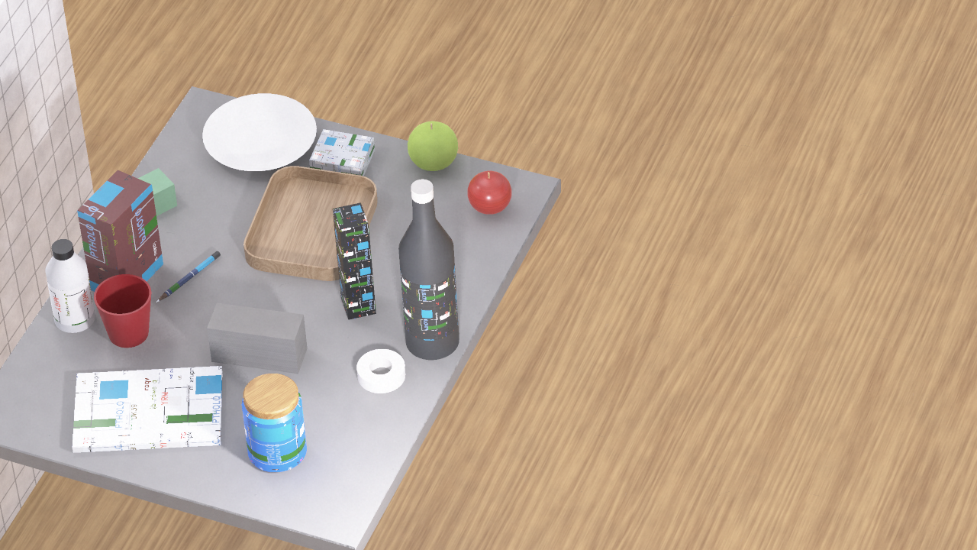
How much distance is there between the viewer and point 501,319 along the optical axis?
5.857 m

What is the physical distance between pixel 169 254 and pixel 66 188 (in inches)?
19.55

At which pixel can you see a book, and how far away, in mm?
(147, 409), 4787 mm

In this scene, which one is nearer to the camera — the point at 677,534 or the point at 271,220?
the point at 271,220

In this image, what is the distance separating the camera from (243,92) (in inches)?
247.50

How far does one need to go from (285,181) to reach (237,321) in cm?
36.0

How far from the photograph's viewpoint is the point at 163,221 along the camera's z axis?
5065mm

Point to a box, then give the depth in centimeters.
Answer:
(120, 230), 486.0 centimeters

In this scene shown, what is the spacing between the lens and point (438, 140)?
5073 millimetres

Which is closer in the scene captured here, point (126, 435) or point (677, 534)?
point (126, 435)

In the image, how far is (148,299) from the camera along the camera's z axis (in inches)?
190.69

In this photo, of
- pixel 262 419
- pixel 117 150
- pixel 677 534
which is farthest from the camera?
pixel 117 150

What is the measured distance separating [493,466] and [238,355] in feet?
2.903

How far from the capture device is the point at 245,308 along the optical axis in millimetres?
4838

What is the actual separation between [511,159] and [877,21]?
2.494 feet

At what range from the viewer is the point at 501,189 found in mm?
5015

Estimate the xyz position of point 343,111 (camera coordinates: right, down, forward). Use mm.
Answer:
(-262, -295, 6239)

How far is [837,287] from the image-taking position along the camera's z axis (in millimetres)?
5882

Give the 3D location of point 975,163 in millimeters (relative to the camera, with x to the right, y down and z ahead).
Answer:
(861, -197, 6086)
